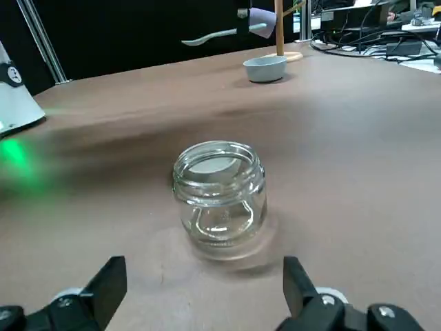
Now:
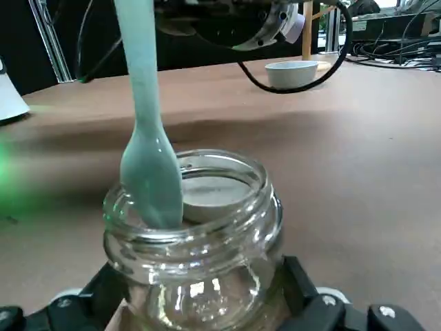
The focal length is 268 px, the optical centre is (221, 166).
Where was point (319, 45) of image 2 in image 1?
[295, 31]
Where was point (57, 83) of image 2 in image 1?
[54, 84]
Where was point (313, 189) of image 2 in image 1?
[278, 159]
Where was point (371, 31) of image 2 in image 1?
[337, 21]
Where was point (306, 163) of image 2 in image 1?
[274, 143]
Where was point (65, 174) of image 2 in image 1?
[101, 163]
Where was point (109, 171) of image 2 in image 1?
[134, 158]
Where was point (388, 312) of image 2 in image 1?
on the gripper
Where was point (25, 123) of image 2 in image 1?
[45, 125]
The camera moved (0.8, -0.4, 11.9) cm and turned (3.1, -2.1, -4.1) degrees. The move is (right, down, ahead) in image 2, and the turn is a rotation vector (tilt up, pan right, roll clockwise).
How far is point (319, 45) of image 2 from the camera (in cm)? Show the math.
In image 1: (295, 31)
Lens distortion: small
Without the rotation = (295, 31) rotated by (-3.1, 2.1, 4.1) degrees = (313, 53)
Shift in y = 53 − 45 = 8 px, too small to triangulate
Estimated depth ≈ 114.4 cm
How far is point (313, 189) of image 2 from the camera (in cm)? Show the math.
In image 1: (278, 159)
Lens distortion: small
Without the rotation = (278, 159) rotated by (-3.1, 2.1, 4.1) degrees = (288, 178)
Shift in x = 288 − 313 = -25 px
Pixels from centre = 288 − 221 = 67 px
Depth = (focal length × move right − pixels from centre × move ahead) ÷ shift = (268 × 0.8 − 67 × 11.9) ÷ (-25) = (214.4 − 797.3) ÷ (-25) = -582.9 ÷ (-25) = 23.3 cm
